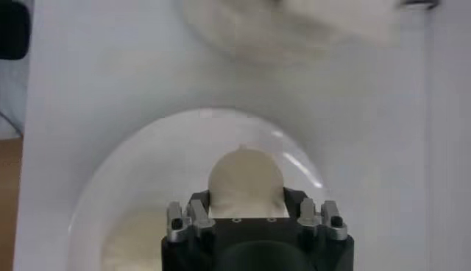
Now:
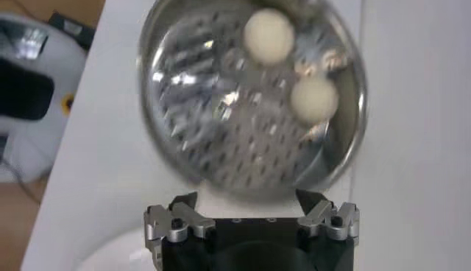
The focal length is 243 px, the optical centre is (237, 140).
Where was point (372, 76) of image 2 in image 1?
out of view
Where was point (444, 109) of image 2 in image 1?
out of view
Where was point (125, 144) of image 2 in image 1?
out of view
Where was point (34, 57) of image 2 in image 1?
out of view
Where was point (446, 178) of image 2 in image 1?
out of view
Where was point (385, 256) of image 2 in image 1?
out of view
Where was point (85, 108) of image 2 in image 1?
out of view
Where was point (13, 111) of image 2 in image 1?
out of view
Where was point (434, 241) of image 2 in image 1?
out of view
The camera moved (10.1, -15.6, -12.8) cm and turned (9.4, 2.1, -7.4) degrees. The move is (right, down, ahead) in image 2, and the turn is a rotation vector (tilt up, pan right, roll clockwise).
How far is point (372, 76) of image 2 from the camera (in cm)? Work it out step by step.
In image 1: out of view, so can't triangulate
Depth by eye: about 58.7 cm
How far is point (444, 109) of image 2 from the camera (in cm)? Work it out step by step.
In image 1: out of view, so can't triangulate
Depth by eye: about 53.1 cm
